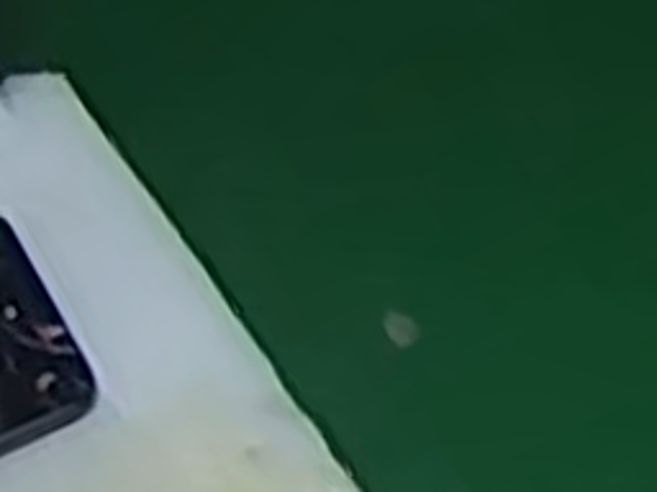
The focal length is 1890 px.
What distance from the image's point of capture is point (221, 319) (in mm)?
576

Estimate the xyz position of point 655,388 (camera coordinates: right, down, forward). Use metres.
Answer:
(0.134, 0.059, 0.803)

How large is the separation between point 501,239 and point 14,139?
0.886 ft

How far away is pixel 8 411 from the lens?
54.5cm

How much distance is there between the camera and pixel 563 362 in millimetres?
807

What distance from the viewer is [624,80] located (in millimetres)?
766

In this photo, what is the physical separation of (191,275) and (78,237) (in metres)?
0.037

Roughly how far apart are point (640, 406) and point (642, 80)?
0.138 m

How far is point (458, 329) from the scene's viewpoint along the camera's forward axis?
0.811 meters

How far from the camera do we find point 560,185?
30.86 inches

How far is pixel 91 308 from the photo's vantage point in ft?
1.888

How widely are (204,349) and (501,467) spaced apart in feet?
0.910

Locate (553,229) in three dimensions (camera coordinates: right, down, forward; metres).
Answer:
(0.091, -0.007, 0.791)

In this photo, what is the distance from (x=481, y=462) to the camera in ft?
2.686

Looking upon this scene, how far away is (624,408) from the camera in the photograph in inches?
31.77

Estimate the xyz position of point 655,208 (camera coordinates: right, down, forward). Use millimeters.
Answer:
(131, -15, 783)
